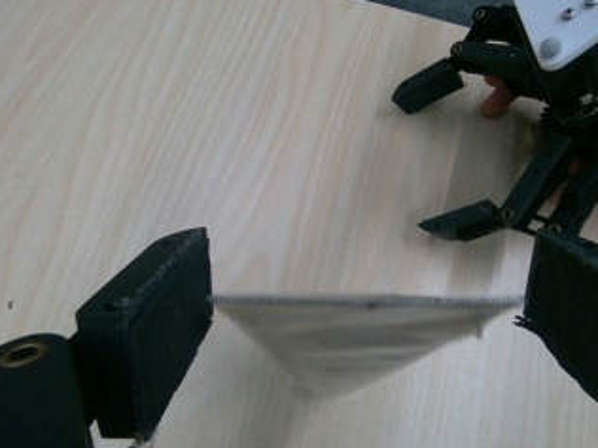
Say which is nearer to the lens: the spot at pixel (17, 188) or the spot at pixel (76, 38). the spot at pixel (17, 188)
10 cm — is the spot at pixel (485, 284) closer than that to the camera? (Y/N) N
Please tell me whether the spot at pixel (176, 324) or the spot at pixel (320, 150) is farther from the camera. the spot at pixel (320, 150)
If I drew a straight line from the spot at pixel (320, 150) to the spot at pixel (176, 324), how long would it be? about 19.5 cm
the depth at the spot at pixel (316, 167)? about 25.4 cm
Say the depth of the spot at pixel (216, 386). about 20.8 cm
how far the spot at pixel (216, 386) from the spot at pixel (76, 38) about 25.0 cm
